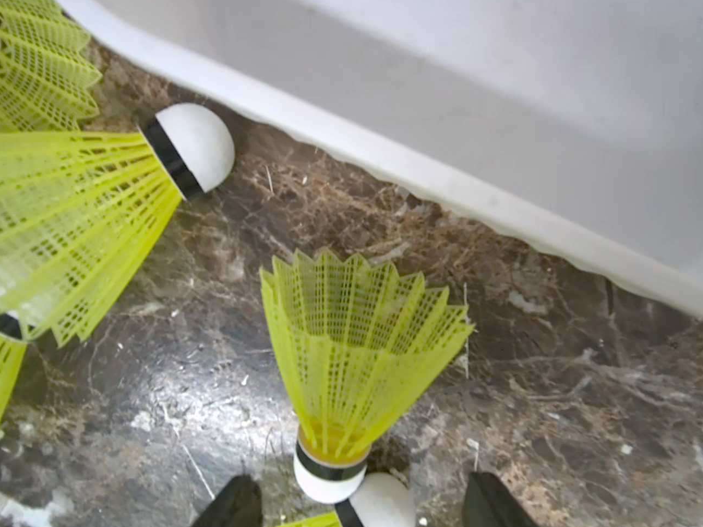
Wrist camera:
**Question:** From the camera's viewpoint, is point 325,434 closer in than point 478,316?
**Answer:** Yes.

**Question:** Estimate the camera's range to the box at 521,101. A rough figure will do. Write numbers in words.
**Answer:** Thirteen centimetres.

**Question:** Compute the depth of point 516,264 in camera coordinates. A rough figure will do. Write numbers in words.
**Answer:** Fourteen centimetres.

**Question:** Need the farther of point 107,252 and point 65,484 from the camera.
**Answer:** Point 65,484.

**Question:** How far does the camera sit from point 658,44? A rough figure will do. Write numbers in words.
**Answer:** Thirteen centimetres.

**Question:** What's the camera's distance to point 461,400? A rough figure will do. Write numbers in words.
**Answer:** Fourteen centimetres.

